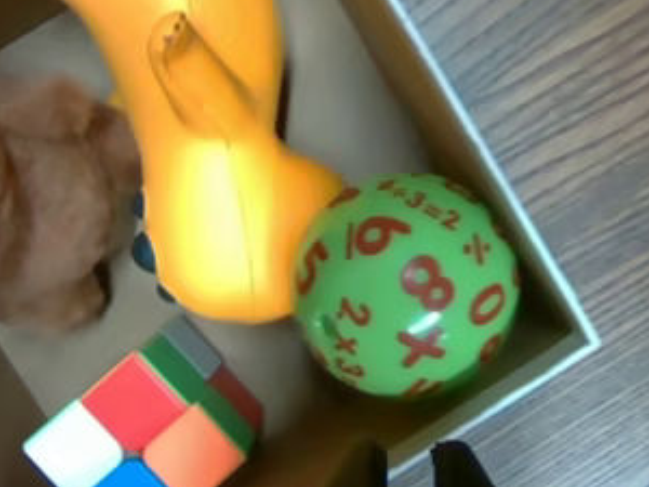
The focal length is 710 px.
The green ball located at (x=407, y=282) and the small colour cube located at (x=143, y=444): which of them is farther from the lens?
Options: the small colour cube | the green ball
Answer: the small colour cube
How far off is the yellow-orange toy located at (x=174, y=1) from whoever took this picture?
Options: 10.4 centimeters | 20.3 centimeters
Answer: 20.3 centimeters
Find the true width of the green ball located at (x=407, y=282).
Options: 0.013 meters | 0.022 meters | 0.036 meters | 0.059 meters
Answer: 0.059 meters
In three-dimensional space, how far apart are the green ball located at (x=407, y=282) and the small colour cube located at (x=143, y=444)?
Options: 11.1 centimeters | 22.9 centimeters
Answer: 11.1 centimeters
